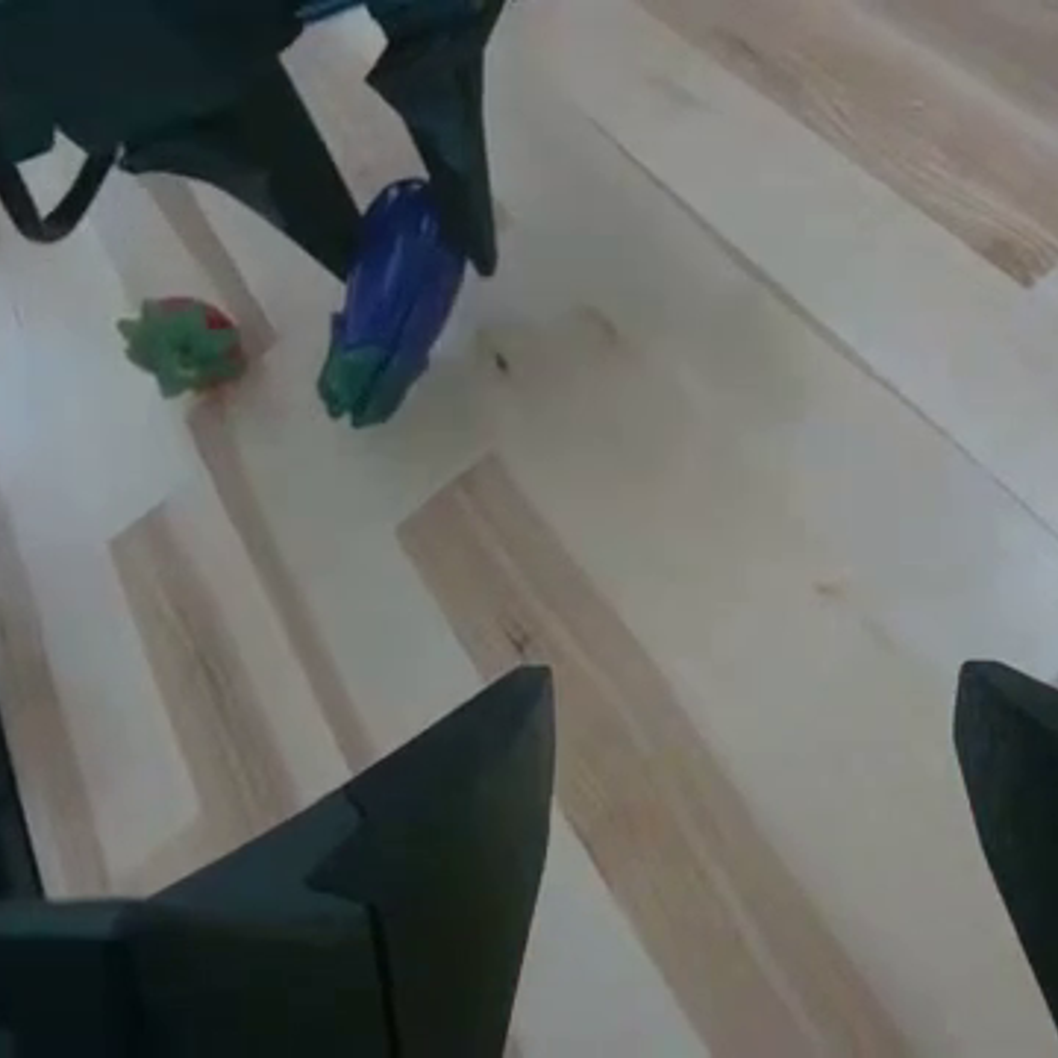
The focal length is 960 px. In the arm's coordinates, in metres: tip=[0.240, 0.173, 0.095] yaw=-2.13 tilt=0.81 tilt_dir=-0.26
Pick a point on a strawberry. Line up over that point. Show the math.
Strawberry: pixel (180, 342)
Where the gripper would land: (875, 819)
Error right in the image: about -0.213 m
Error up in the image: about 0.158 m
Image right, in the arm's axes = (cos(yaw), sin(yaw)) = (cos(-2.13), sin(-2.13)) = (-0.531, -0.848)
Image up, in the arm's axes = (-sin(yaw), cos(yaw)) = (0.848, -0.531)
Move = error right * image right + error up * image up = -0.213 * (-0.531, -0.848) + 0.158 * (0.848, -0.531) = (0.247, 0.097) m
New position = tip + move = (0.240, 0.173) + (0.247, 0.097) = (0.487, 0.270) m
Distance to move = sqrt(0.247^2 + 0.097^2) = 0.265 m
Lined up already (within 0.02 m)? 0.265 >= 0.02, so no
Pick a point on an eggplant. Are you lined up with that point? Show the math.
Eggplant: pixel (386, 295)
Where the gripper would land: (875, 819)
Error right in the image: about -0.127 m
Error up in the image: about 0.150 m
Image right, in the arm's axes = (cos(yaw), sin(yaw)) = (cos(-2.13), sin(-2.13)) = (-0.531, -0.848)
Image up, in the arm's axes = (-sin(yaw), cos(yaw)) = (0.848, -0.531)
Move = error right * image right + error up * image up = -0.127 * (-0.531, -0.848) + 0.150 * (0.848, -0.531) = (0.195, 0.028) m
New position = tip + move = (0.240, 0.173) + (0.195, 0.028) = (0.435, 0.201) m
Distance to move = sqrt(0.195^2 + 0.028^2) = 0.197 m
Lined up (within 0.02 m)? 0.197 >= 0.02, so no
